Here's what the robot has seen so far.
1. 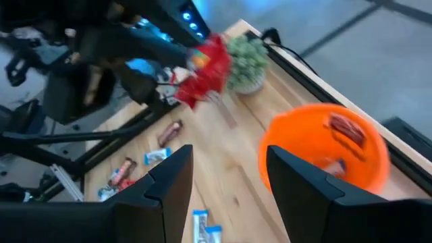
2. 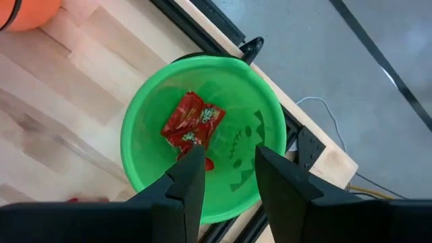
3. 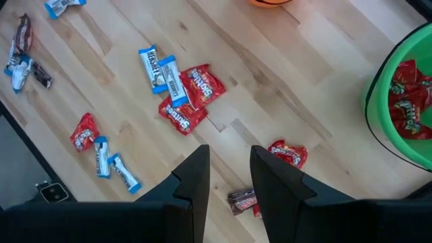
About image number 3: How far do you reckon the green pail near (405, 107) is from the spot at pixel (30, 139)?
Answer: 0.754 m
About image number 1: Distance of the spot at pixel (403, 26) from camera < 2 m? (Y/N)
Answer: Y
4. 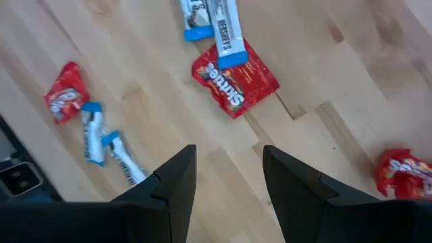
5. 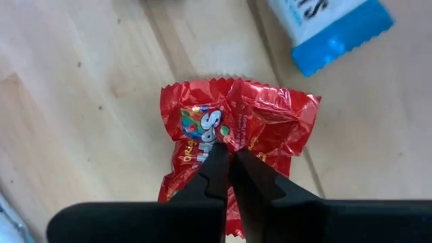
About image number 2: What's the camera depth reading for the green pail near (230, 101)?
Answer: 0.305 m
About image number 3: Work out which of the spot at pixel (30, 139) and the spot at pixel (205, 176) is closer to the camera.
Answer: the spot at pixel (205, 176)
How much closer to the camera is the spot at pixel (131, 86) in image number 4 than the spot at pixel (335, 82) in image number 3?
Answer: 0.081 m
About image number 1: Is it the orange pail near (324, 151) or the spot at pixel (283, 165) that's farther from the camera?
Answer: the orange pail near (324, 151)
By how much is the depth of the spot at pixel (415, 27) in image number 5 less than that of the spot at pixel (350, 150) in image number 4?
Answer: 0.161 m
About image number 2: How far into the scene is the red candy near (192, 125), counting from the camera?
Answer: 0.325 m
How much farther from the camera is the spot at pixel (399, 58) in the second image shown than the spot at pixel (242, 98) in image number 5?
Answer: 1.453 m
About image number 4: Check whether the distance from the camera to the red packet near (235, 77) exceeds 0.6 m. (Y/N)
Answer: N
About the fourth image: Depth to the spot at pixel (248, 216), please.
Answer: 0.283 m
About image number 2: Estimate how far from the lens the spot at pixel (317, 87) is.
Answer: 1.382 m
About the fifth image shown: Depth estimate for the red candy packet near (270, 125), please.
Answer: 0.095 m
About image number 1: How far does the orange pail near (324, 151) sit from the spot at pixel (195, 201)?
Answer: 0.299 m
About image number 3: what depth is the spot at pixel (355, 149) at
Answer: 0.365 m
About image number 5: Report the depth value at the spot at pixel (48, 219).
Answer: 0.147 m
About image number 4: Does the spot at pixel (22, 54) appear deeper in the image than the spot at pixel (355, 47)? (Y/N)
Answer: Y
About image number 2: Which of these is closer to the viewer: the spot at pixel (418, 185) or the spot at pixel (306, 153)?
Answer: the spot at pixel (306, 153)
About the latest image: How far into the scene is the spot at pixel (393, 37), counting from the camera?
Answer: 0.081 m
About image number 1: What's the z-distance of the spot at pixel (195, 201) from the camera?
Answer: 0.509 m
